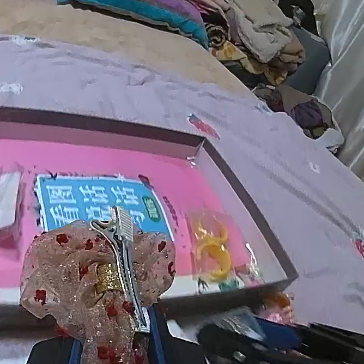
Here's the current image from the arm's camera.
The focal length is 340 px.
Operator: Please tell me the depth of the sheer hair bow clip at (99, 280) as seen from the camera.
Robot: ~10.0 cm
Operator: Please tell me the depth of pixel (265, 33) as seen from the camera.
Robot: ~173.7 cm
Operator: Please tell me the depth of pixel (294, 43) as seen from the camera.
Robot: ~186.5 cm
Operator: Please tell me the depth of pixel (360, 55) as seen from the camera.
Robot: ~171.5 cm
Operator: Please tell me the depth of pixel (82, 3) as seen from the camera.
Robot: ~103.1 cm
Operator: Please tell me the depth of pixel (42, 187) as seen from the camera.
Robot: ~29.3 cm
